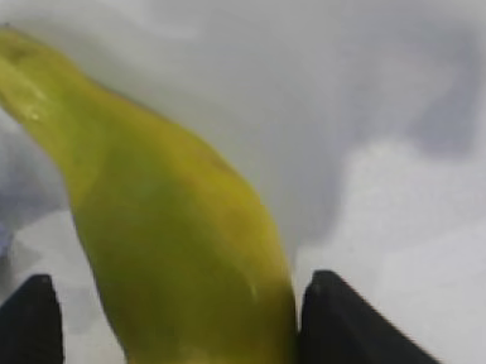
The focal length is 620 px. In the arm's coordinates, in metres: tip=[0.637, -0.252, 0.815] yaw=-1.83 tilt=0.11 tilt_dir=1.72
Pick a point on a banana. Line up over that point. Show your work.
Banana: at (179, 262)
Spot straight below the gripper: (175, 290)
Gap right in the picture: about 0.002 m
Gap up in the picture: about 0.016 m
Picture right, in the arm's axes = (cos(yaw), sin(yaw)) = (cos(-1.83), sin(-1.83)) = (-0.256, -0.967)
Picture up, in the arm's axes = (-sin(yaw), cos(yaw)) = (0.967, -0.256)
Move = gap right * picture right + gap up * picture up = 0.002 * (-0.256, -0.967) + 0.016 * (0.967, -0.256) = (0.015, -0.006) m
Goal = tip + move = (0.637, -0.252) + (0.015, -0.006) = (0.652, -0.258) m
Distance to move = sqrt(0.015^2 + (-0.006)^2) = 0.016 m
Lined up before moving (within 0.02 m)? 0.016 < 0.02, so yes
